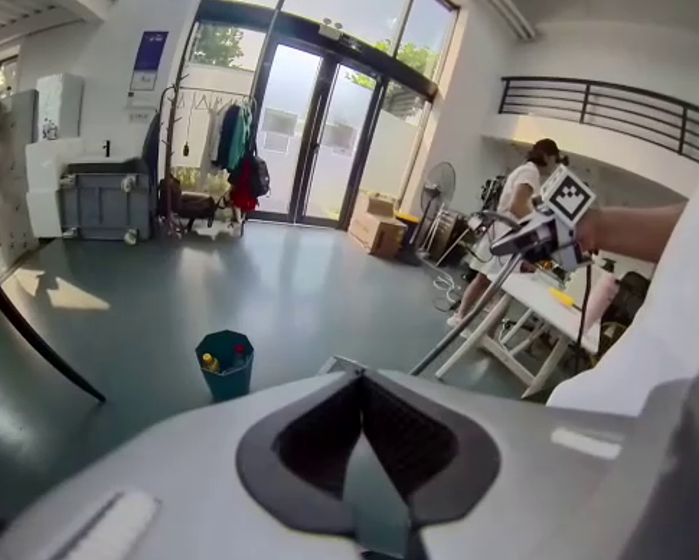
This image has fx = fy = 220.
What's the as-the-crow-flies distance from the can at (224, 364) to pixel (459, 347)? 165 cm
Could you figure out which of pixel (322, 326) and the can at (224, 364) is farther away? Pixel (322, 326)
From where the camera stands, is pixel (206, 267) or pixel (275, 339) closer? Pixel (275, 339)
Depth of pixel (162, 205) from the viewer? 187 cm
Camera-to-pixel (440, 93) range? 276 cm
